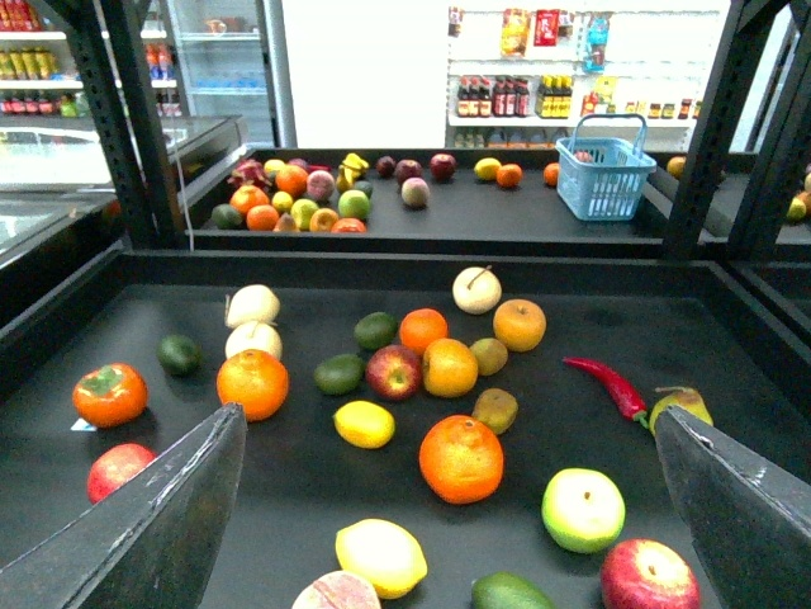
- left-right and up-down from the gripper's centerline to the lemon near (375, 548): 0.04m left and 0.38m down
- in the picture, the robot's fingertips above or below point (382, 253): below
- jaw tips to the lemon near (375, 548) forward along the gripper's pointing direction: 0.23m
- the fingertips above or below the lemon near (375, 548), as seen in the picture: above
